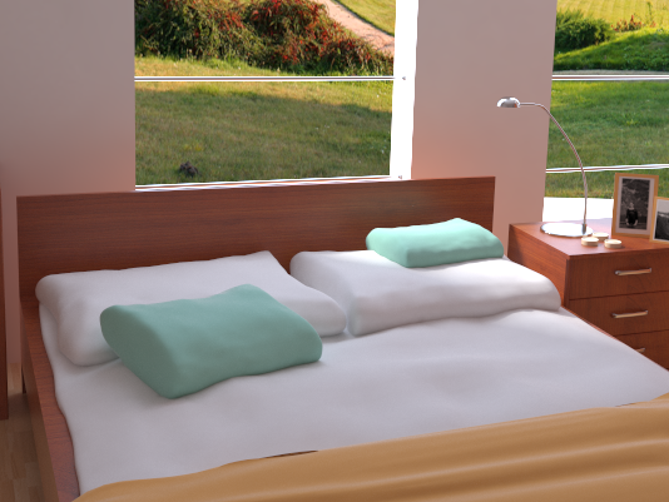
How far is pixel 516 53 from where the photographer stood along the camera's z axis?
3.68 meters

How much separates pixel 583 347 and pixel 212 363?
3.02 feet

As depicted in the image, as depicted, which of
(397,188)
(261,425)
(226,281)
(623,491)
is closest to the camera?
(623,491)

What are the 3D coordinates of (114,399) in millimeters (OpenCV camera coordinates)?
(-452, 306, 2381)

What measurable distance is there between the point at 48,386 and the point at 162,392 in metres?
0.30

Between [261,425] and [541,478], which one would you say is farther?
[261,425]

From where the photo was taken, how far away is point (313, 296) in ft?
9.39

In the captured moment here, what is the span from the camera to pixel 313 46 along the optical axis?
5.59 m

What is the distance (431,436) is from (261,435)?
338 mm

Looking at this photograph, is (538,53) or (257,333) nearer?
(257,333)

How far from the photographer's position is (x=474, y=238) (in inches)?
124

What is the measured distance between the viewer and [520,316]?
2.91 meters

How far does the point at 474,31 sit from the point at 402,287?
111 centimetres

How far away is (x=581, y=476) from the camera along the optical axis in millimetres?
2021

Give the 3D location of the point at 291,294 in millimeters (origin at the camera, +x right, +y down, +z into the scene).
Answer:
(-108, 110, 2867)

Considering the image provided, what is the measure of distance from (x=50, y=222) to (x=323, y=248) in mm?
787

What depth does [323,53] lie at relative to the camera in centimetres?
561

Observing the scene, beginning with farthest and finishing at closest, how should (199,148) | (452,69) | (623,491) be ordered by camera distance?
(199,148), (452,69), (623,491)

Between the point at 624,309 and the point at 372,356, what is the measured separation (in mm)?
966

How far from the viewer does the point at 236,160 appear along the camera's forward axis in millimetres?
5644

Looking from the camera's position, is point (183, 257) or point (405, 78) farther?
point (405, 78)

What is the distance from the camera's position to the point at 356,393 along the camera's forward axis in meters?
2.42

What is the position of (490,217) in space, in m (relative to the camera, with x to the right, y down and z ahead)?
(0.50, -0.11, 3.52)
